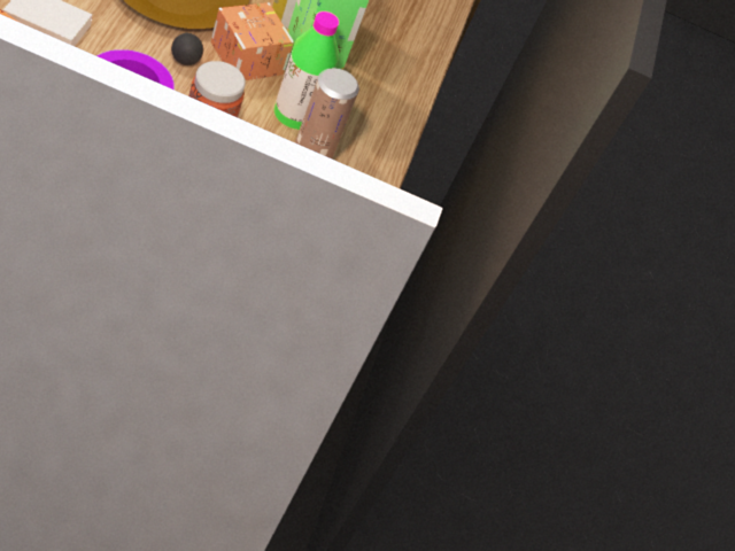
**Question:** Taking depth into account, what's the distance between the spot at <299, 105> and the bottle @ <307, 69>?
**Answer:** roughly 0.2 feet

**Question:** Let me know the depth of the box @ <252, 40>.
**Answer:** roughly 5.0 feet

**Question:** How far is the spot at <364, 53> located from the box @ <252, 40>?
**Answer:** roughly 0.7 feet

